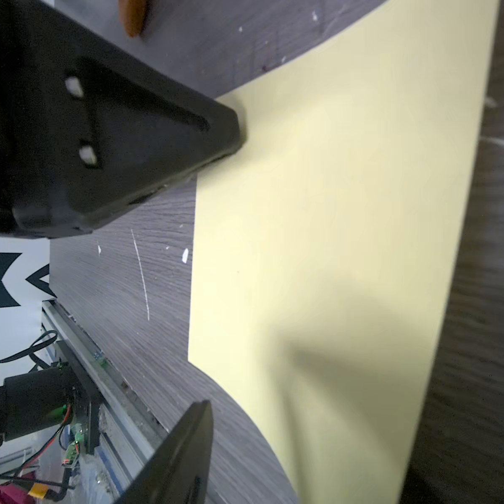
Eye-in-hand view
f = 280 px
If the end effector travels 10mm straight along where it's pointed, does it stop short of the pale yellow paper sheet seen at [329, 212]? True or false?

True

Gripper needs to face the pale yellow paper sheet. What's the shift across and up/down? [mm]

14mm right and 58mm up.

